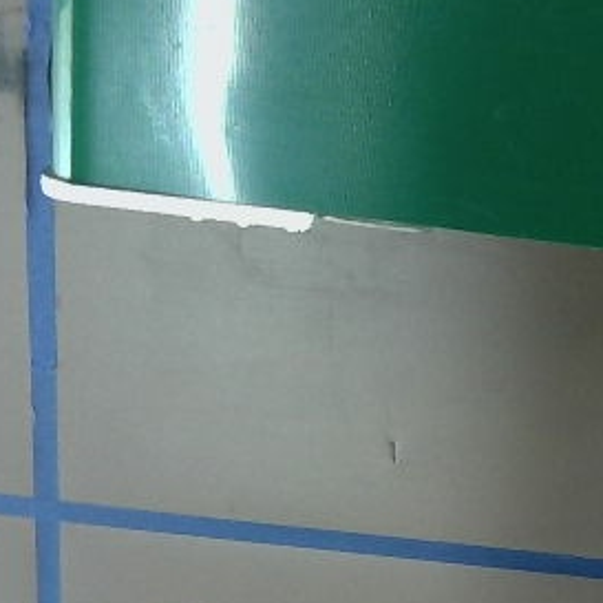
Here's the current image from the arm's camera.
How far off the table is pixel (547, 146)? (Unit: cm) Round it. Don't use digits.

Zero centimetres.

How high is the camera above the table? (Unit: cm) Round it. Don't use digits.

Twenty-nine centimetres.

